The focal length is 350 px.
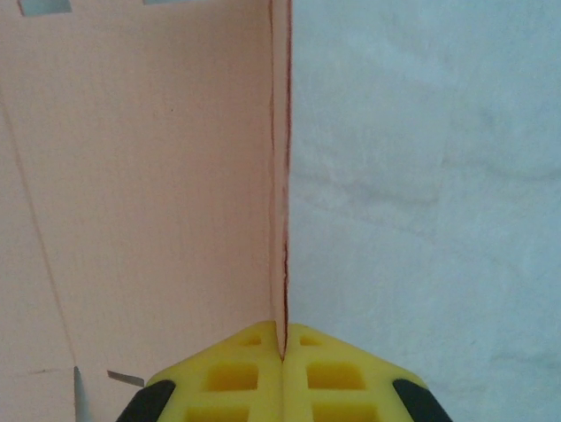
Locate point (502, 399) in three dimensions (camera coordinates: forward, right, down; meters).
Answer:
(0.237, 0.151, 0.128)

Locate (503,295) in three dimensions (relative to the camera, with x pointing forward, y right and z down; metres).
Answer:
(0.220, 0.142, 0.054)

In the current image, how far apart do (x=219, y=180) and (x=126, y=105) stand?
0.049m

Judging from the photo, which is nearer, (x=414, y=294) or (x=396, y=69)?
(x=396, y=69)

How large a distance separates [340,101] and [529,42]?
11.5 cm

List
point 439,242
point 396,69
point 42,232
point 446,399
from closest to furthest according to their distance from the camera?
point 42,232
point 396,69
point 439,242
point 446,399

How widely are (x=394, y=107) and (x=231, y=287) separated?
4.81 inches

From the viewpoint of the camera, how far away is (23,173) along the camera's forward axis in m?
0.144

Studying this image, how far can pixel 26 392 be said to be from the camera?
0.163 meters

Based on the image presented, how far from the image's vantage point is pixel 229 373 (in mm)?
72

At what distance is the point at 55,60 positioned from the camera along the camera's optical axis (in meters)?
0.137

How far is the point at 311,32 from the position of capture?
0.162m

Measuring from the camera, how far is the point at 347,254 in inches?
7.42

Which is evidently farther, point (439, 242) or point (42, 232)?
point (439, 242)

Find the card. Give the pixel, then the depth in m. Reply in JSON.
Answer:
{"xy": [149, 175], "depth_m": 0.151}

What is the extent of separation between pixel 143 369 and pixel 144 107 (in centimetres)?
12.4

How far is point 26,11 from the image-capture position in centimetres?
13.4

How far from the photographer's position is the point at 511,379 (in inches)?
9.28
